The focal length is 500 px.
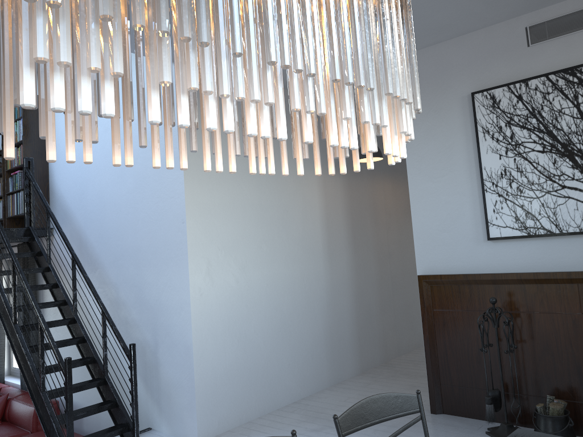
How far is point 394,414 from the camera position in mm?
1981

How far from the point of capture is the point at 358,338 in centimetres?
609

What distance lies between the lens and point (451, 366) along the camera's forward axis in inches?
174

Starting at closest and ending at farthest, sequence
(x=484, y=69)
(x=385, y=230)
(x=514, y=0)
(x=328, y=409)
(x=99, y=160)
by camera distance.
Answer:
(x=514, y=0) < (x=484, y=69) < (x=328, y=409) < (x=99, y=160) < (x=385, y=230)

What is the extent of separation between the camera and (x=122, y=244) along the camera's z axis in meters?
5.01

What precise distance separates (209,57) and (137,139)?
15.1 ft

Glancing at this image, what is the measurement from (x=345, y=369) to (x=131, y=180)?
10.5ft

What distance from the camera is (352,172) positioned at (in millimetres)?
6429

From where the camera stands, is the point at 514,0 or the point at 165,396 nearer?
the point at 514,0

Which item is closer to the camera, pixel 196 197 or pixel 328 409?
pixel 196 197

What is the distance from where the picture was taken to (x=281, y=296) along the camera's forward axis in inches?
203

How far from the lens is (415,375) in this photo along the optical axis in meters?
5.75

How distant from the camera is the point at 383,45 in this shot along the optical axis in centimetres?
73

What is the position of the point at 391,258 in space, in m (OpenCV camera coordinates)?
(1.37, 0.82, 6.91)

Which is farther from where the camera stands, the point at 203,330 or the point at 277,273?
the point at 277,273

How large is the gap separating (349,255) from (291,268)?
1109mm

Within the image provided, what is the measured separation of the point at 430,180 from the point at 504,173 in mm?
665

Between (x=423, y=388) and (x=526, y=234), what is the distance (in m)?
2.13

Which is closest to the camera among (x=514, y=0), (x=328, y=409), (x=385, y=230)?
(x=514, y=0)

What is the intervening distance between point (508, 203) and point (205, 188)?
2592mm

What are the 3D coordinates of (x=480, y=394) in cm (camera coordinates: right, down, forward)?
(159, 165, 424)

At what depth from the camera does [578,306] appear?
3.79m

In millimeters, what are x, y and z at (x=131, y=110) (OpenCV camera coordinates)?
(-232, -127, 730)
